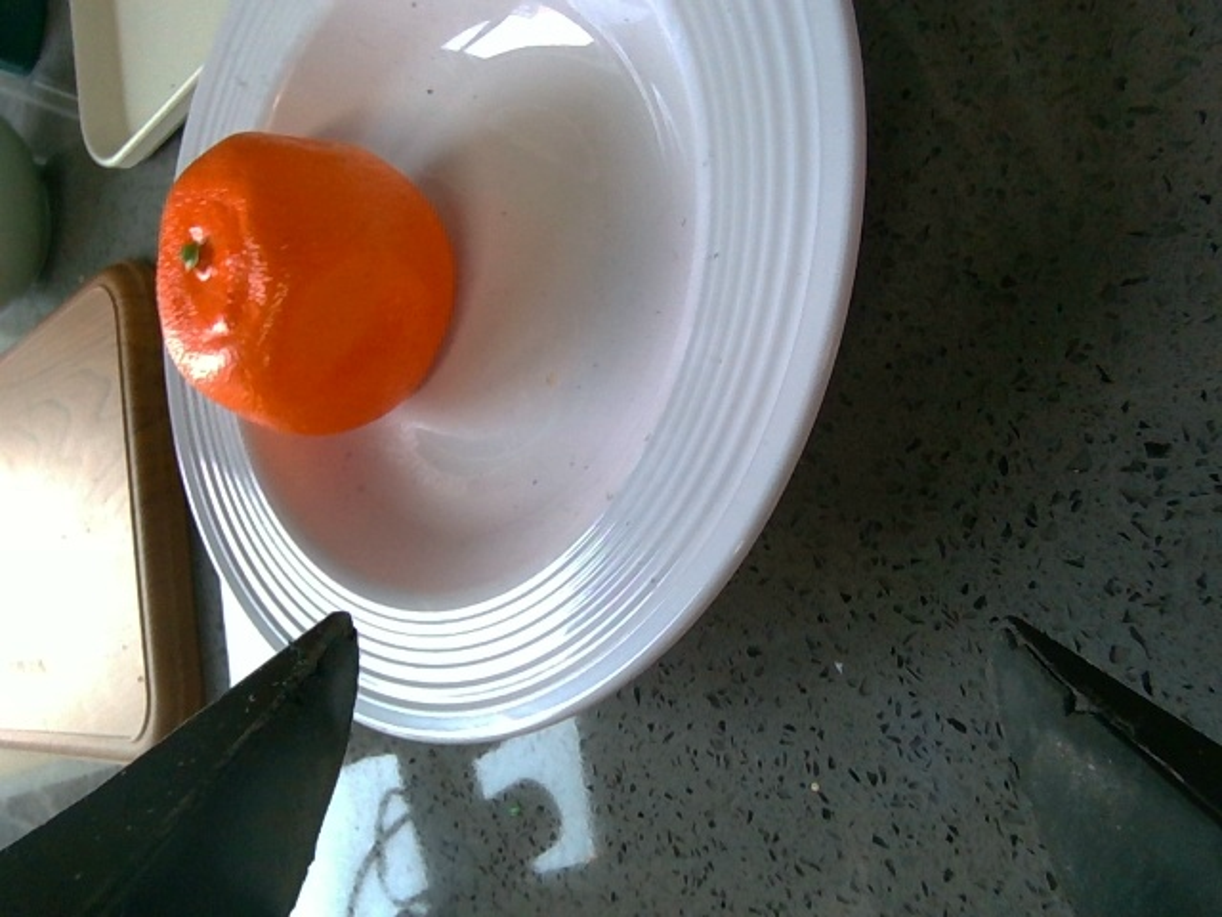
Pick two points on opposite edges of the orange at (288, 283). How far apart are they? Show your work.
True size: about 7.0 cm
Edge pixels: (157, 269), (452, 302)
Size in pixels = sqrt((452 - 157)^2 + (302 - 269)^2) = 297 px
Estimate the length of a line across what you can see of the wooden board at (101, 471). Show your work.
True size: about 21.1 cm
Edge pixels: (101, 276), (101, 755)
Size in pixels = 755 - 276 = 479 px
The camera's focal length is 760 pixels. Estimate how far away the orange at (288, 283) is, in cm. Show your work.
Distance from the camera = focal length * true size / size in pixels = 760 * 7.0 / 297 = 17.9 cm
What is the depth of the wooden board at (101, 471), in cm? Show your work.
Distance from the camera = focal length * true size / size in pixels = 760 * 21.1 / 479 = 33.5 cm
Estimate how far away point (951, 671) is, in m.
0.139
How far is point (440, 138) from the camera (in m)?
0.209
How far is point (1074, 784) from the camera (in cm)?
8.4
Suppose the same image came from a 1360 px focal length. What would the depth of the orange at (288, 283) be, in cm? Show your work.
Distance from the camera = focal length * true size / size in pixels = 1360 * 7.0 / 297 = 32.1 cm
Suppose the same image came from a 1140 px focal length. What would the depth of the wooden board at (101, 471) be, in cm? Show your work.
Distance from the camera = focal length * true size / size in pixels = 1140 * 21.1 / 479 = 50.2 cm
